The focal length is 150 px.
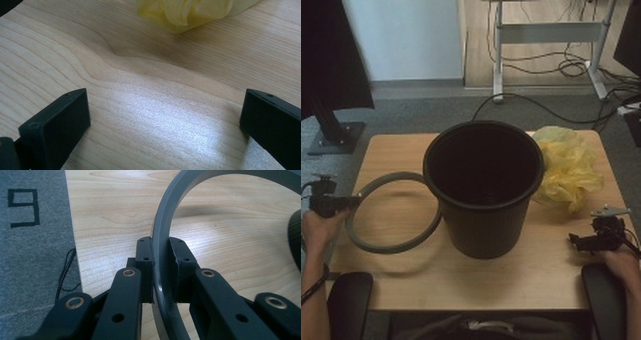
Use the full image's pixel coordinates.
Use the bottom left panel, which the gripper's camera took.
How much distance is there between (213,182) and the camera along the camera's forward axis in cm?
24.7

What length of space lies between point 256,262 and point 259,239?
0.133ft

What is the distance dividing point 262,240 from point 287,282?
6.8cm

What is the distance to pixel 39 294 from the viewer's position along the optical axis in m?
0.667

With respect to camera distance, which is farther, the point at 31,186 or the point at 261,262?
the point at 31,186

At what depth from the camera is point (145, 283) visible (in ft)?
0.278

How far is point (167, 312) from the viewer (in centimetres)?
8.3

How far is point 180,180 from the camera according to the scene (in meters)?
0.123

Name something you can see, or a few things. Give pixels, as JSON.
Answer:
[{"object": "band", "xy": [161, 241]}]

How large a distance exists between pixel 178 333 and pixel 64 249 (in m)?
0.805

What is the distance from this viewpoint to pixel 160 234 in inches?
4.09

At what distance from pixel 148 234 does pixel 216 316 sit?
13.9 centimetres

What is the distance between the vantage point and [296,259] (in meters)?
0.237

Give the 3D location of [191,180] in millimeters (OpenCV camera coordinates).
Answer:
(35, -63, 130)

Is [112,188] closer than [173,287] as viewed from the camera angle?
No

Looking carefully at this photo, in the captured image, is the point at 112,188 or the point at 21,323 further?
the point at 21,323

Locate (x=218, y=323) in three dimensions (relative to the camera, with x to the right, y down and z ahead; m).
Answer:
(0.024, 0.024, 0.055)

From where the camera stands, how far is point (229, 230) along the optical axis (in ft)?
0.727
